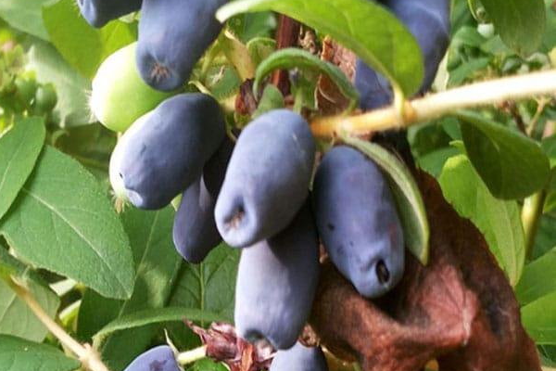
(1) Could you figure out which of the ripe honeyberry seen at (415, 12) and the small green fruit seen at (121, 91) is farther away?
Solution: The small green fruit is deeper.
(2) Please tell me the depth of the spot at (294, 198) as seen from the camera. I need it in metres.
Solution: I'd estimate 0.156 meters.
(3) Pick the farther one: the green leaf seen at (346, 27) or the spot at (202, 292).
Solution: The spot at (202, 292) sits farther back.
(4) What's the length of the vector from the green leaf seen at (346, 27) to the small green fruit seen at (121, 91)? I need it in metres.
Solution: Straight line: 0.049 meters.
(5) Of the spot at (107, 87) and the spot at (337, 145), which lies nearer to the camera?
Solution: Pretty sure it's the spot at (337, 145).
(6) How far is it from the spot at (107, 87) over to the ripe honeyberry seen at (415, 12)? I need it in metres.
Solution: They're about 0.052 meters apart.
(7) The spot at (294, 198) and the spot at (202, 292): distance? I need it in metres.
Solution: That's roughly 0.113 meters.
